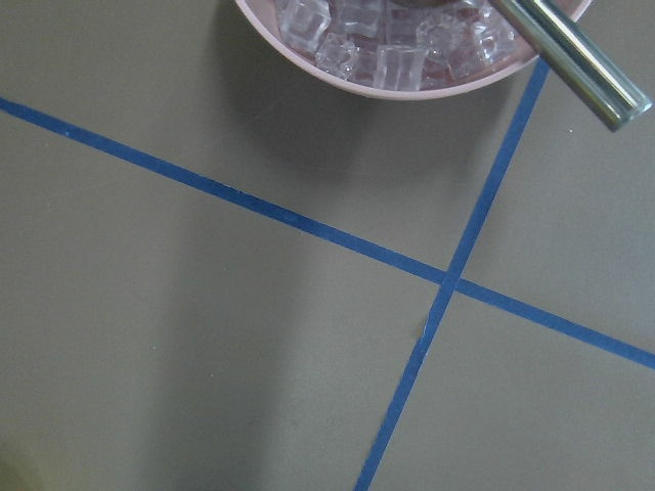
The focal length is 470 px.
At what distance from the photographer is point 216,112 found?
0.339 meters

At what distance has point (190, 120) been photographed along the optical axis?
0.340 m

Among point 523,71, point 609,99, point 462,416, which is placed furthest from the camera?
point 462,416

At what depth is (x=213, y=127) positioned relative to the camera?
0.340m

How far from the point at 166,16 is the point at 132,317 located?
0.220 metres

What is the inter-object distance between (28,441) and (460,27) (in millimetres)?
430

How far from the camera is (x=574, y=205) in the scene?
338mm

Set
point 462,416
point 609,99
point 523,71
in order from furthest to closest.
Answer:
point 462,416 > point 523,71 > point 609,99

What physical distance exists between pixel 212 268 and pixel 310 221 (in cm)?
8.1

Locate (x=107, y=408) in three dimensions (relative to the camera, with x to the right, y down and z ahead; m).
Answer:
(-0.169, 0.127, 0.363)

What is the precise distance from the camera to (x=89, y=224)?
1.146 feet

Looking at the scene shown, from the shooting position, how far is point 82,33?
33.6 centimetres

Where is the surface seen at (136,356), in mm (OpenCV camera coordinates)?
(-145, 86, 358)

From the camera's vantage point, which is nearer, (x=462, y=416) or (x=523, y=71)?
(x=523, y=71)

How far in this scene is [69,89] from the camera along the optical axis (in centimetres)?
34.0

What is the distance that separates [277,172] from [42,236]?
0.183 metres

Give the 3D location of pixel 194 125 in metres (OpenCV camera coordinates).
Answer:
(-0.096, -0.085, 0.340)

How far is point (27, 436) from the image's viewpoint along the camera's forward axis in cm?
36.7

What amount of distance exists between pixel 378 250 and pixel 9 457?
33.2 cm

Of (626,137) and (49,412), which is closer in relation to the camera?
(626,137)

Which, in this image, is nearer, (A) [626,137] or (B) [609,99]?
(B) [609,99]

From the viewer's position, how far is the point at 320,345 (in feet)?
1.159

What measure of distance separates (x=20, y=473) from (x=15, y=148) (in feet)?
0.829
